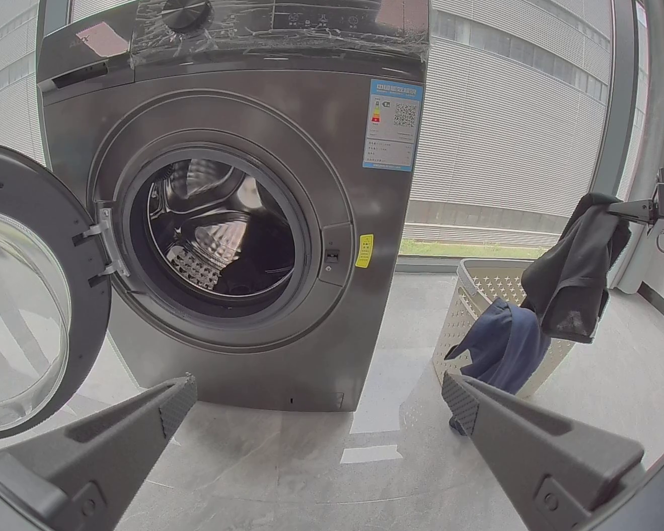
far object the spot at (469, 114) vs the spot at (248, 118): The spot at (469, 114)
the spot at (320, 107) depth estimate: 281 millimetres
less depth (the spot at (278, 463) vs the spot at (424, 399)): The spot at (278, 463)
distance from camera to the spot at (541, 275): 373 millimetres
distance from camera to the spot at (344, 436): 590 millimetres
